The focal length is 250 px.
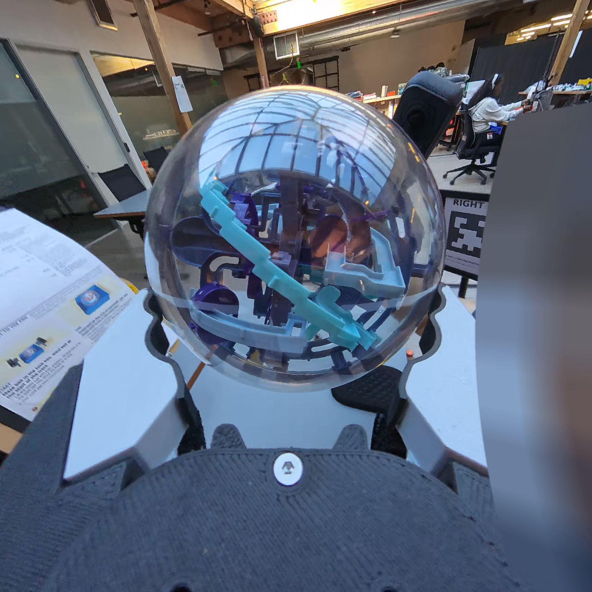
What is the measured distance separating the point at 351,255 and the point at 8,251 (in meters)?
0.66

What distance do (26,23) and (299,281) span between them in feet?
18.89

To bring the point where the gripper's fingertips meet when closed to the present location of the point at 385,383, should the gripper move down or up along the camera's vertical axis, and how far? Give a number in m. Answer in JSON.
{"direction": "down", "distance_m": 0.232}

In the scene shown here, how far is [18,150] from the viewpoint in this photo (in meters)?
3.16

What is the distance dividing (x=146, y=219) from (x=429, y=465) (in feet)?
0.44

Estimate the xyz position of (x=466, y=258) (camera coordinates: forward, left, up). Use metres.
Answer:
(0.905, -0.619, 0.136)

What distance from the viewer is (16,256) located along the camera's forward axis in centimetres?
45.8

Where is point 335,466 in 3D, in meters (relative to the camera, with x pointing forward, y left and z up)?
(0.050, -0.008, -0.035)

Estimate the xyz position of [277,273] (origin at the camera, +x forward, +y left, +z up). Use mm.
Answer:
(98, 7, 9)

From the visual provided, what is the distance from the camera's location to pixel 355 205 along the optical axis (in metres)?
0.10

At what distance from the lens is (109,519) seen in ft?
0.14

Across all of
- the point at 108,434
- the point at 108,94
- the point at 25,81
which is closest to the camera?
the point at 108,434

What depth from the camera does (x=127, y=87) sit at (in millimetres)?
4584

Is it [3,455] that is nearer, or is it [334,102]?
[334,102]

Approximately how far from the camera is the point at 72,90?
372.3cm

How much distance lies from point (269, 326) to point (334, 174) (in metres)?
0.07

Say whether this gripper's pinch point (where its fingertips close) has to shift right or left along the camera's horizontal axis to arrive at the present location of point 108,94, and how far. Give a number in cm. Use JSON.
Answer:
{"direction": "left", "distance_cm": 317.3}

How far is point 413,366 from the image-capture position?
0.252ft

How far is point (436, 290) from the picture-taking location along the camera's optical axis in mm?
114

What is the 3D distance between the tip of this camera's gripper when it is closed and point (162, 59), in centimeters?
527.6

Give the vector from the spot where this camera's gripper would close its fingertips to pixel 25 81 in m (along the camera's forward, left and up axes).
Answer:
(3.074, 3.510, 2.768)

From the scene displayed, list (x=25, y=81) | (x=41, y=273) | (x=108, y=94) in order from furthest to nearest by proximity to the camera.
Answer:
(x=108, y=94)
(x=25, y=81)
(x=41, y=273)

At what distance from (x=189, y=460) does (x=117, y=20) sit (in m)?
7.13

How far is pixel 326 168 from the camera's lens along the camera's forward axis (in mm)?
99

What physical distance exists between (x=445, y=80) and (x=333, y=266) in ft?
0.68

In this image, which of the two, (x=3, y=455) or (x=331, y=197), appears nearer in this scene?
(x=331, y=197)

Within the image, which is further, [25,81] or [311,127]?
[25,81]
